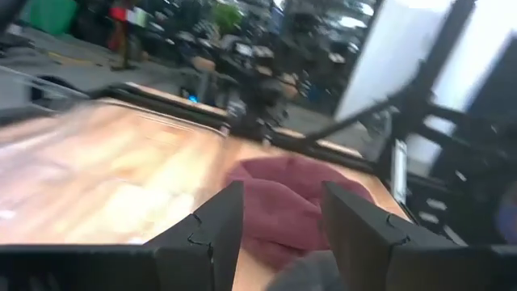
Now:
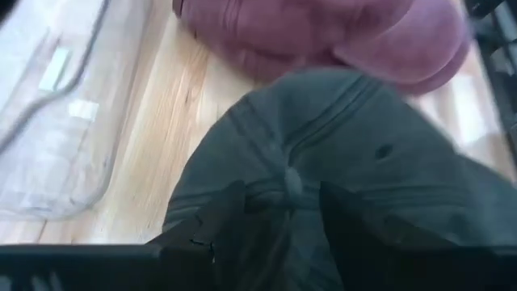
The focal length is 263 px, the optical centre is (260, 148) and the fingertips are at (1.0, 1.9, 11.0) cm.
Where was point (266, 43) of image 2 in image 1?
[288, 240]
